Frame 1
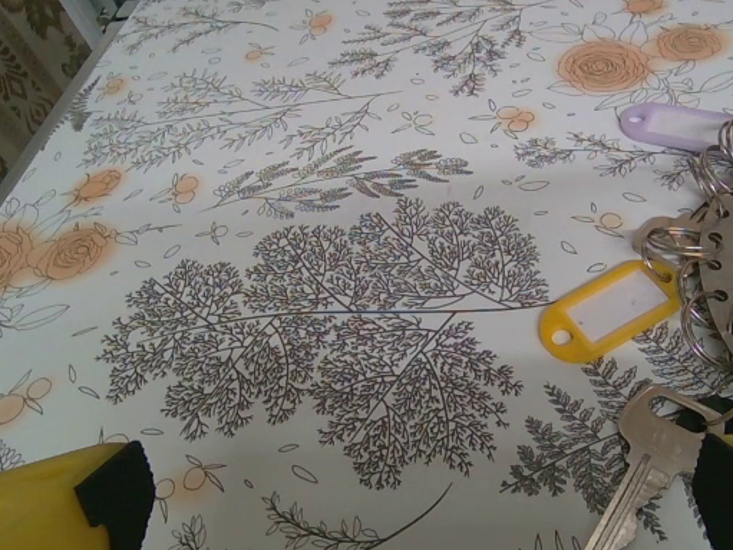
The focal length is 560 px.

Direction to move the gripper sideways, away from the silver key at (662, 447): left.
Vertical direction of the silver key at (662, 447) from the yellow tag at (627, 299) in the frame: down
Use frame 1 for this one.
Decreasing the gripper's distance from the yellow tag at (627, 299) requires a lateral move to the right.
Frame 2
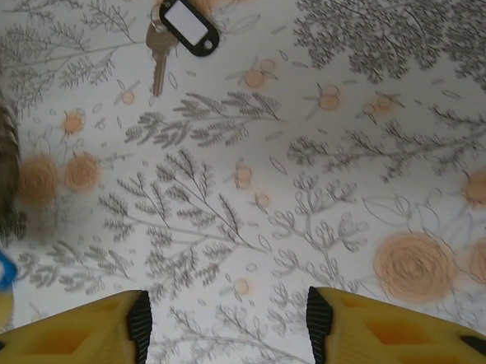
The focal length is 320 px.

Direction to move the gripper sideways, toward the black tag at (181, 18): left.
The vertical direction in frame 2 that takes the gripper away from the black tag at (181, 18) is down.
